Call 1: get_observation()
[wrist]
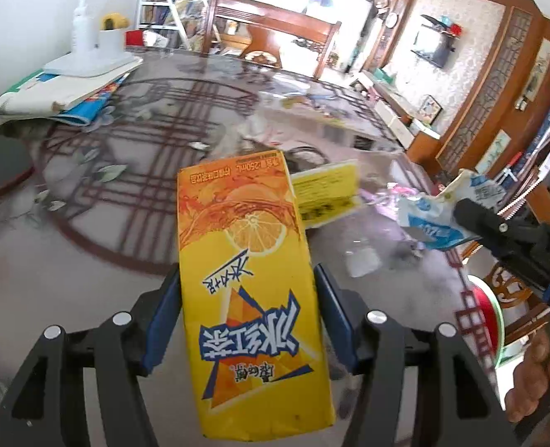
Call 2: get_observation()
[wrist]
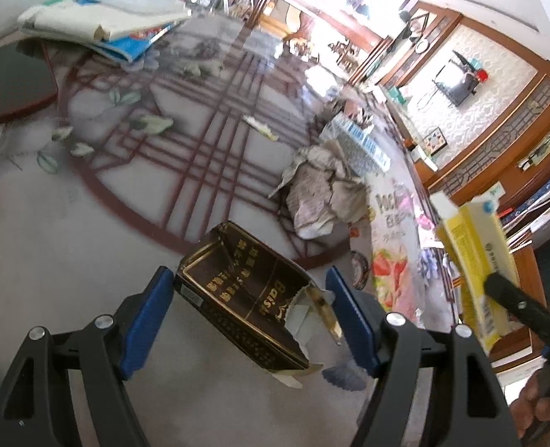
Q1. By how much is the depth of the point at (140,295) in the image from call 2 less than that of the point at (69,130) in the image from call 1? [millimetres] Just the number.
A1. 173

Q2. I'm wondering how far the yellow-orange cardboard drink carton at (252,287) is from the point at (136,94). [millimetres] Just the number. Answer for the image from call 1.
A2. 430

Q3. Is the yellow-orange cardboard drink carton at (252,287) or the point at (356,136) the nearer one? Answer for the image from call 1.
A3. yellow-orange cardboard drink carton at (252,287)

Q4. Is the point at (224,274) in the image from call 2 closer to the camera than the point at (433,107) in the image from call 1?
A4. Yes.

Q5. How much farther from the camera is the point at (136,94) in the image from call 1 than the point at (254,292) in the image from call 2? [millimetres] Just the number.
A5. 237

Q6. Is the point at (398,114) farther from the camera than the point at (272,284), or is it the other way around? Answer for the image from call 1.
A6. point at (398,114)

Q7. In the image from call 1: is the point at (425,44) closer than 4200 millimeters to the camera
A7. Yes.

